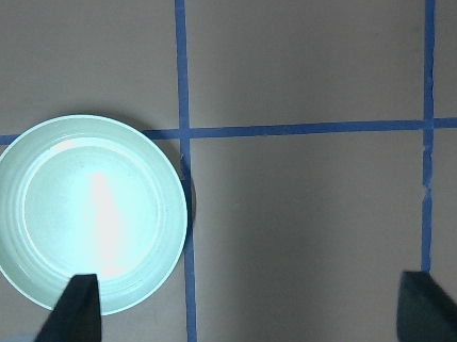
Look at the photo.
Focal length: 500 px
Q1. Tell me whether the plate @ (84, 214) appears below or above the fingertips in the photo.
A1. The plate @ (84, 214) appears above the fingertips in the photo.

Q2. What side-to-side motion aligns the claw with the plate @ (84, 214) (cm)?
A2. Around 14.6 cm left.

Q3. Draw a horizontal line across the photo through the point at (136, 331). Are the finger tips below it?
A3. No.

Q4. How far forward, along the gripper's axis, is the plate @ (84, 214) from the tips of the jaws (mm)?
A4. Around 328 mm to go.

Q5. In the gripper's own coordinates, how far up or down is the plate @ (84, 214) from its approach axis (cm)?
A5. Shift 7.8 cm down.

